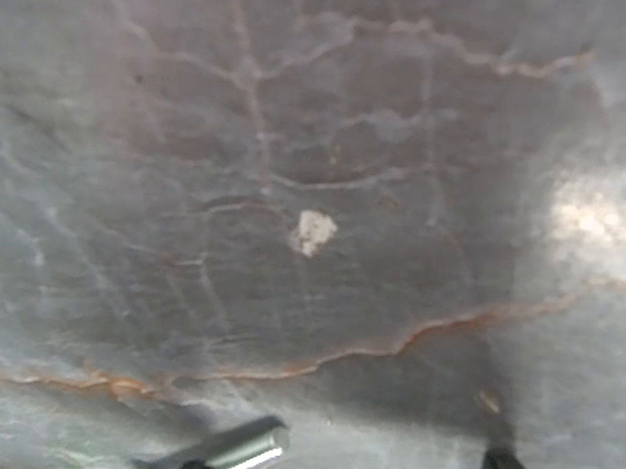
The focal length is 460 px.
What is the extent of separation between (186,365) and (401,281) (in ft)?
0.142

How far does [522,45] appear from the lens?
0.159ft

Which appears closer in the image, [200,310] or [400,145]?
[400,145]

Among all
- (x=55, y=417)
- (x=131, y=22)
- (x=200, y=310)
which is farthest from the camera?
(x=55, y=417)

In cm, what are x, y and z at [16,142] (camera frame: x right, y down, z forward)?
(-4.0, -1.2, 6.5)

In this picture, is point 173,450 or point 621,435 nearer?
point 621,435

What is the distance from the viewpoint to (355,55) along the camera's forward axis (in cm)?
5.2

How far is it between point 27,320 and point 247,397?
0.041 m

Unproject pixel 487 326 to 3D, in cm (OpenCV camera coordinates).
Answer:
(2.8, 1.3, 7.1)

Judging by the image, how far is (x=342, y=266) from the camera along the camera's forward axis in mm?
68

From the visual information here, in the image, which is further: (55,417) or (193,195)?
(55,417)

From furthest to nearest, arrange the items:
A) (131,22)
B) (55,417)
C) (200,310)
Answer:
1. (55,417)
2. (200,310)
3. (131,22)

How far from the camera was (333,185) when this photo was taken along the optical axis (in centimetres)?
6.1

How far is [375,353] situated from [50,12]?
6.4cm

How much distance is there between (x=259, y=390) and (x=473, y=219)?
0.051 metres

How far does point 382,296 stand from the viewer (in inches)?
2.77

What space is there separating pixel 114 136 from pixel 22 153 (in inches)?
0.57

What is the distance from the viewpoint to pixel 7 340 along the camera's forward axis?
89mm

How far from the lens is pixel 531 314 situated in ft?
0.223

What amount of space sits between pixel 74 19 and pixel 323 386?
6.5 centimetres

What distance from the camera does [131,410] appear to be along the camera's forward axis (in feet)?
0.314

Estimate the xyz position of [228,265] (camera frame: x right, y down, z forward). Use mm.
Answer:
(-13, 4, 71)

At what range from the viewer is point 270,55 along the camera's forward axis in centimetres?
5.3
